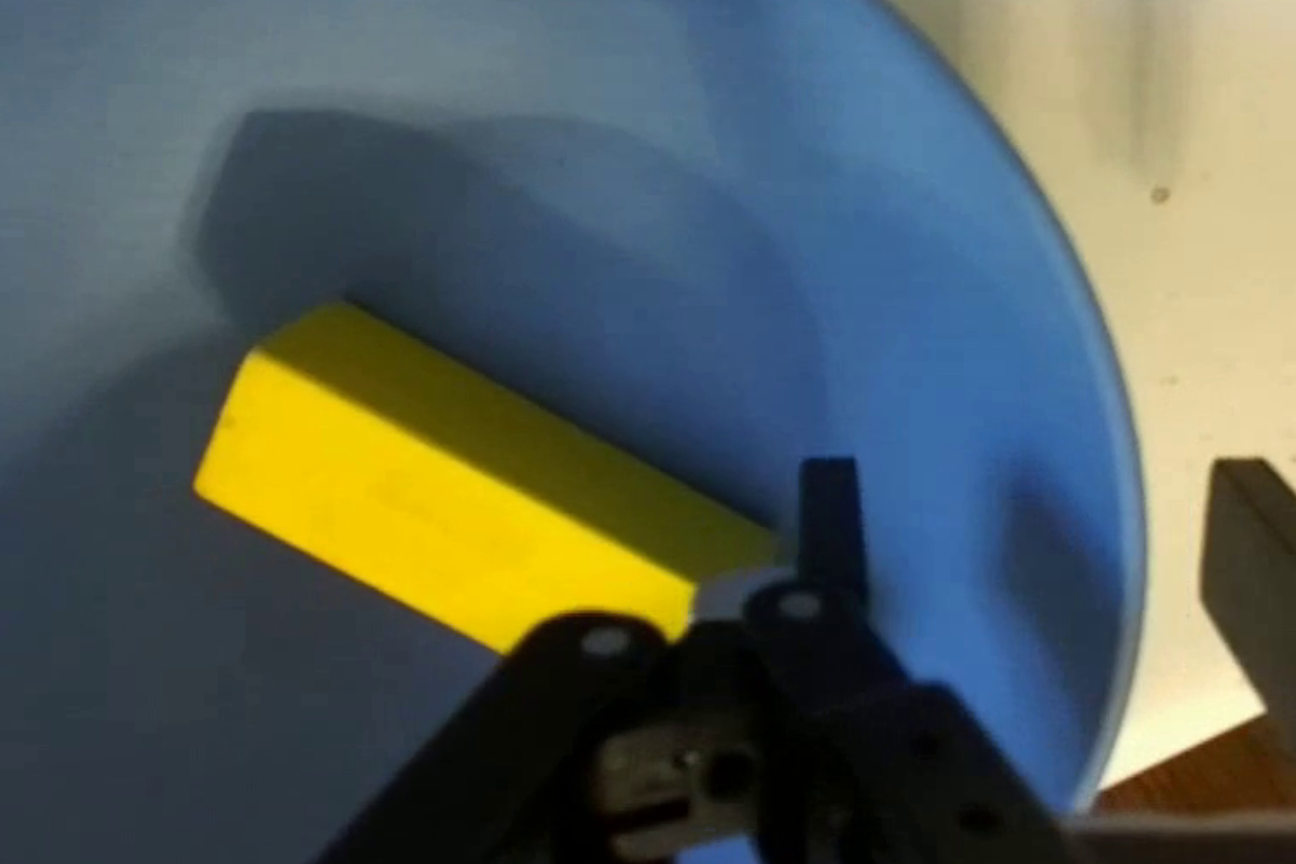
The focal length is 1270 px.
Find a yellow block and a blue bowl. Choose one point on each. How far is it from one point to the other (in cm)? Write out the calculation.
Yellow block: at (419, 479), depth: about 19.5 cm
Blue bowl: at (75, 324), depth: about 19.0 cm
Gap across the image: about 5.5 cm
Depth gap = 19.5 - 19.0 = 0.5 cm
Distance = sqrt(gap across the image^2 + depth gap^2) = sqrt(5.5^2 + 0.5^2) = 5.5 cm
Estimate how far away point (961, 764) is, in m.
0.09
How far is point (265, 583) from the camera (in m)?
0.21
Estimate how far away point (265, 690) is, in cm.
21.1
